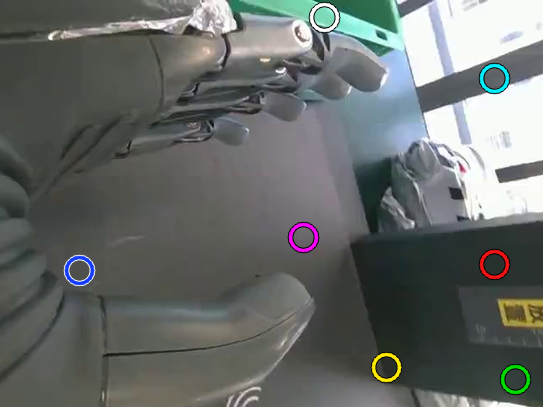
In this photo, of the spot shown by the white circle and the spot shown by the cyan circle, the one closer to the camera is the spot shown by the white circle.
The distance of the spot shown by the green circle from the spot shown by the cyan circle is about 208 cm.
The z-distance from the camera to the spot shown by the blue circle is 18 cm.
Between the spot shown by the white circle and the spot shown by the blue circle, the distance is 22 cm.
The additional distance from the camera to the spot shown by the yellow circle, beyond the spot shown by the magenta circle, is 5 cm.
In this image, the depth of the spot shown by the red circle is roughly 28 cm.
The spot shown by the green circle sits 29 cm from the camera.
